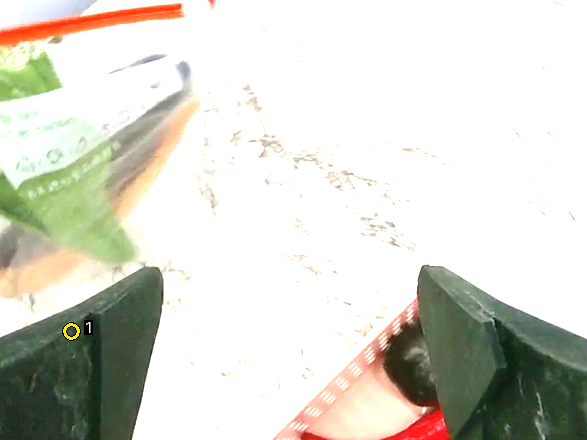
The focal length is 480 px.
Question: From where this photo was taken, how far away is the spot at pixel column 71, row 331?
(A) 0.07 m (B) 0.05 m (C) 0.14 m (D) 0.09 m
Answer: D

